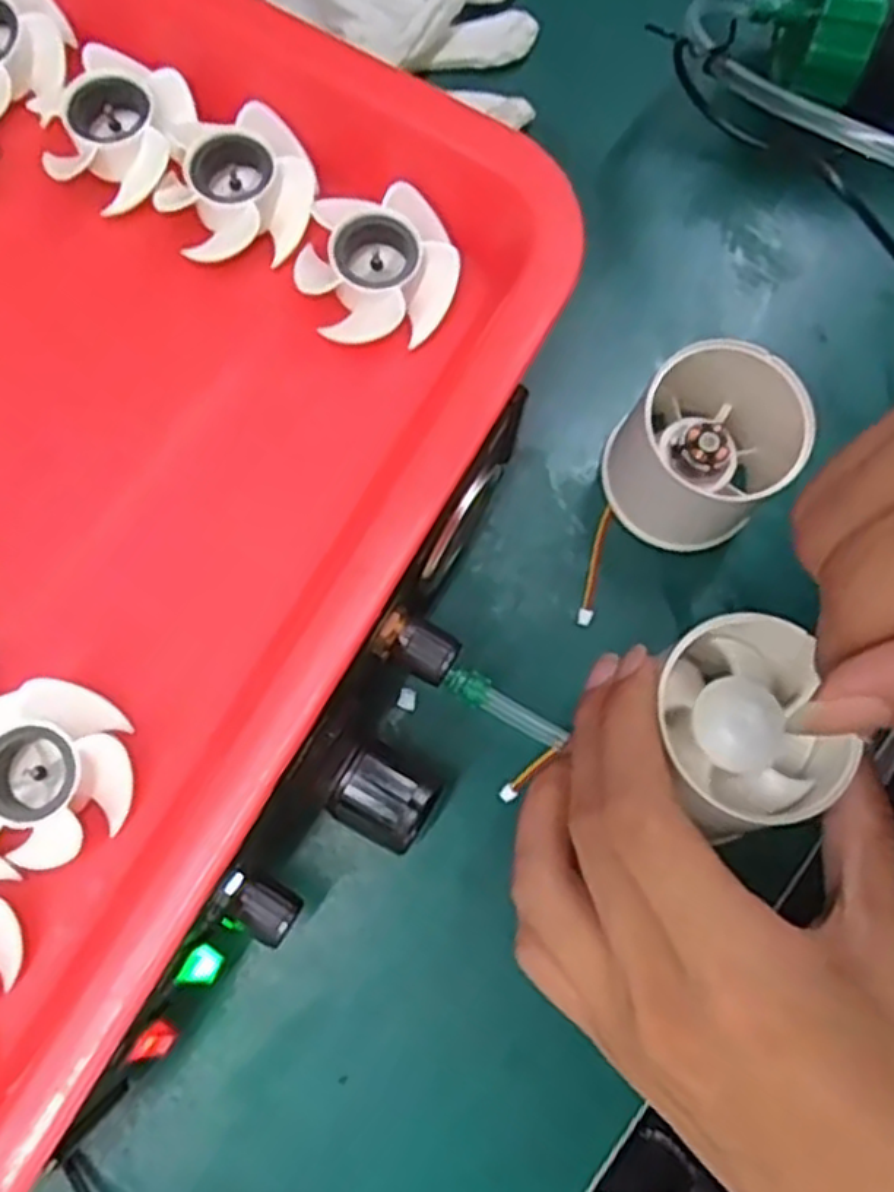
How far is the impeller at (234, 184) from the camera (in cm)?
26.2
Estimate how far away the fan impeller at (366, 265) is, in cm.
25.8
